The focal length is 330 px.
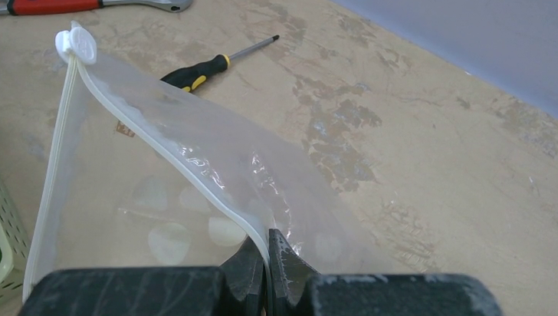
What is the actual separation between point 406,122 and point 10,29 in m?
0.522

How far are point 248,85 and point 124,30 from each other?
0.182 metres

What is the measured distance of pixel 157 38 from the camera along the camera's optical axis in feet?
1.434

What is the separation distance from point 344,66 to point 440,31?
6.98 inches

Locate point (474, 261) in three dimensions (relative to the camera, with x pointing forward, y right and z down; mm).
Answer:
(381, 221, 117)

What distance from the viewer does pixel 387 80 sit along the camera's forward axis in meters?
0.486

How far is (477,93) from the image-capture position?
1.683ft

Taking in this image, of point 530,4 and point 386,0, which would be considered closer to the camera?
point 530,4

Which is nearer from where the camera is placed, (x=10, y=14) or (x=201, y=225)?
(x=201, y=225)

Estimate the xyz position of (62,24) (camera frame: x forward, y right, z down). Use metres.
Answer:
(0.416, -0.280, -0.172)

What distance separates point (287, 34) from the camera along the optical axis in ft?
1.603

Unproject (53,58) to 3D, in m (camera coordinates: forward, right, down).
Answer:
(0.391, -0.273, -0.120)

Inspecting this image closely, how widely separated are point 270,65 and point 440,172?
26.3cm

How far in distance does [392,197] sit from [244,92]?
0.223 m

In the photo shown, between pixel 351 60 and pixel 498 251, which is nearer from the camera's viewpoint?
pixel 498 251

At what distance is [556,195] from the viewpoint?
1.476 feet

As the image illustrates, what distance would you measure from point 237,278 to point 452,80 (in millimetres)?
533

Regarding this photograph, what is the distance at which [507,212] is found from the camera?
421 millimetres

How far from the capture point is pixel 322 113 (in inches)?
17.08

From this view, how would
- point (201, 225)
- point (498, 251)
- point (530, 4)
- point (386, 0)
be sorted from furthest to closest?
point (386, 0) > point (530, 4) > point (498, 251) > point (201, 225)

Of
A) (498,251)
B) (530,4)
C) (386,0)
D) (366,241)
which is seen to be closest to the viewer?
(366,241)

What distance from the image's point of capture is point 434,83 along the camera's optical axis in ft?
1.653

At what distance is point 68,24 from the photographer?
418 mm
